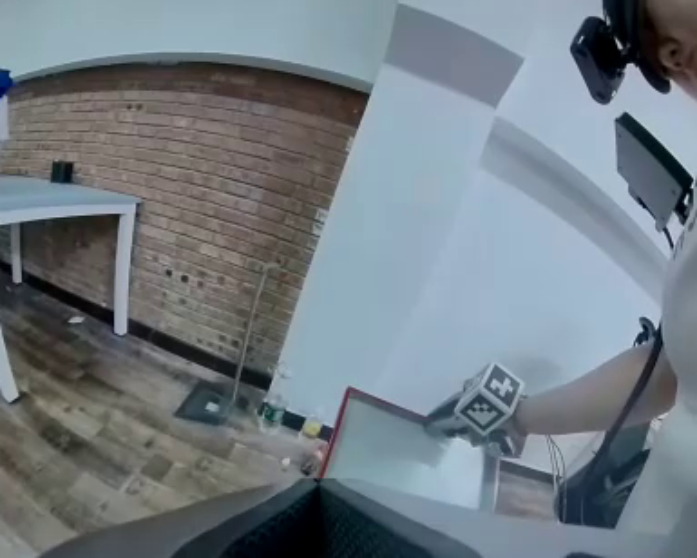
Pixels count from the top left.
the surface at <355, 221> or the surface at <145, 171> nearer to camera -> surface at <355, 221>
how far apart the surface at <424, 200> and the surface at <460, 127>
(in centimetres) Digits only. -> 28.7
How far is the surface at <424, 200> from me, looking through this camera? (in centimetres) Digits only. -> 95.1
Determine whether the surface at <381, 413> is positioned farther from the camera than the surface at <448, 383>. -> No
